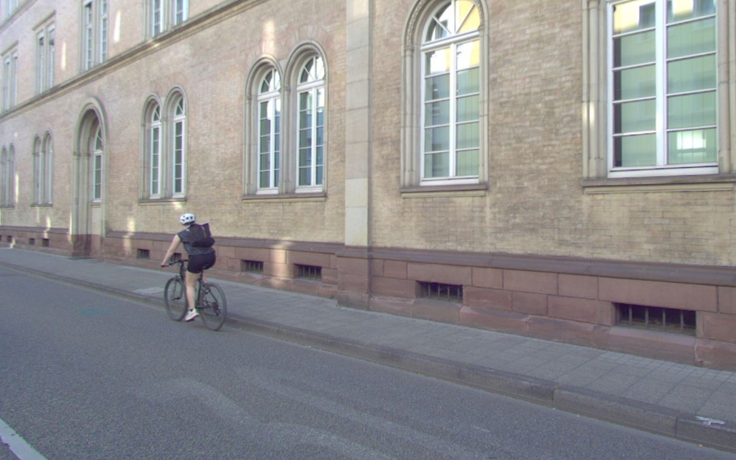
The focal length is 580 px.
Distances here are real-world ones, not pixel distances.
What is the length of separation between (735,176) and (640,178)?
2.91ft

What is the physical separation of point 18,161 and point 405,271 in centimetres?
2328

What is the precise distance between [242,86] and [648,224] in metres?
8.92

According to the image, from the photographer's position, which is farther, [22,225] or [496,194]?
[22,225]

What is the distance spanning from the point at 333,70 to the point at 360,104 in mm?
1440

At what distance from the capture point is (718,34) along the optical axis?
17.8 feet

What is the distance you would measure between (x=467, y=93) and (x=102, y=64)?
1445 cm

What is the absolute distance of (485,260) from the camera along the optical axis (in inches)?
286

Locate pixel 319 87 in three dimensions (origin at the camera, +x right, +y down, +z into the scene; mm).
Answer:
(-891, -2574, 10663)

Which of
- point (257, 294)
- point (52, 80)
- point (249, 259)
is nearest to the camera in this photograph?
point (257, 294)

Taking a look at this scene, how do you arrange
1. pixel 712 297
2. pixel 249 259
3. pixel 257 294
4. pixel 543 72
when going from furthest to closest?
pixel 249 259 > pixel 257 294 > pixel 543 72 > pixel 712 297

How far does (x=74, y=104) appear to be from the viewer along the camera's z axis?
795 inches

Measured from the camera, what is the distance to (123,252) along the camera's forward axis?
54.7ft

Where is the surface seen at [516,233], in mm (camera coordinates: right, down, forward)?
(1823, 38, 6970)

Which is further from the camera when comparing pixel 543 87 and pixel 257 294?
pixel 257 294

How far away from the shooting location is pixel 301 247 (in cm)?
1060

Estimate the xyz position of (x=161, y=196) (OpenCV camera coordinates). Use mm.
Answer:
(-5289, -837, 15086)

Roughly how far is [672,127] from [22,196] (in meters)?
25.9

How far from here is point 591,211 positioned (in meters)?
6.28

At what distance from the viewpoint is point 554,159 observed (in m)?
6.61

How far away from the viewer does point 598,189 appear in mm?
6200

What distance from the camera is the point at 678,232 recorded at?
221 inches

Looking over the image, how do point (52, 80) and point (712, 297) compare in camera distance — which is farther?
point (52, 80)
